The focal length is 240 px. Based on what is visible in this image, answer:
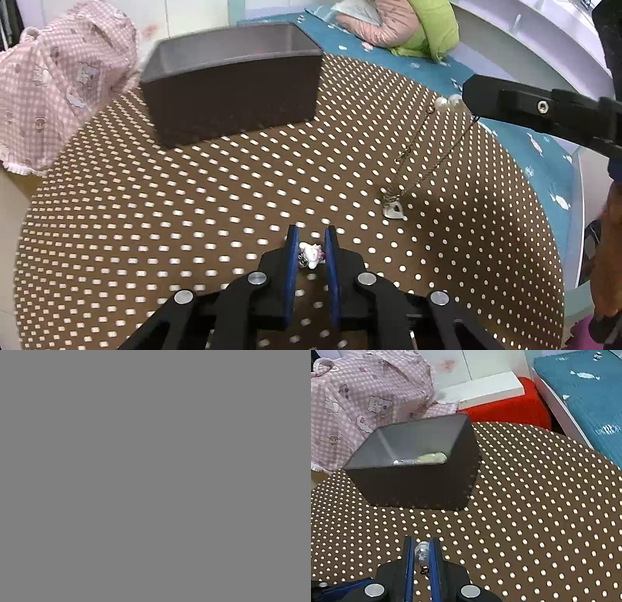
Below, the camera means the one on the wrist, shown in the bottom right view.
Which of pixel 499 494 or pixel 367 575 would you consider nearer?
pixel 367 575

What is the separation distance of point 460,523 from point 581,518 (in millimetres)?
124

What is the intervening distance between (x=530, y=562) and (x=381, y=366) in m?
1.100

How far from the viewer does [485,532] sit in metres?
0.233

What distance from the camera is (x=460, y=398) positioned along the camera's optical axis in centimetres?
128.0

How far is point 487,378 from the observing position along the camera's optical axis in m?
1.418

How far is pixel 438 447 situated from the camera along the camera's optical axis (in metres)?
0.332

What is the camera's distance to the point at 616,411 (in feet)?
2.572

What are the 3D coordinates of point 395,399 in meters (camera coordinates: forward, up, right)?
(1.017, 0.347, -0.307)

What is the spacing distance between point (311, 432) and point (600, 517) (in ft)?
3.253

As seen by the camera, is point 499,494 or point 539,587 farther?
point 499,494

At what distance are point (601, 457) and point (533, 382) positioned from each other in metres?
1.258

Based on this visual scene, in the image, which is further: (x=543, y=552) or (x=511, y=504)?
(x=511, y=504)

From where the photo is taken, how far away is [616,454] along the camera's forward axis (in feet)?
2.070

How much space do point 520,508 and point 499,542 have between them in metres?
0.044

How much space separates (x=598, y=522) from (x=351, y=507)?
0.313 metres

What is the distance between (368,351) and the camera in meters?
1.015

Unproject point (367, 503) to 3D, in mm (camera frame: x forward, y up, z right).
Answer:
(317, -38, -136)

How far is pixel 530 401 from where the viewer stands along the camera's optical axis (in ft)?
3.935

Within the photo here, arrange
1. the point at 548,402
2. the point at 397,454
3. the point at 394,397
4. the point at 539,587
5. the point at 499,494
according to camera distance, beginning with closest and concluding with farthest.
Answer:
the point at 539,587 → the point at 499,494 → the point at 397,454 → the point at 394,397 → the point at 548,402

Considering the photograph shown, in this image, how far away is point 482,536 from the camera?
0.231 metres

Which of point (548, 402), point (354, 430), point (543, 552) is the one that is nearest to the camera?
point (543, 552)

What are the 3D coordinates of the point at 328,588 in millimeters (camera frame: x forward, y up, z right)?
(174, -102, -119)
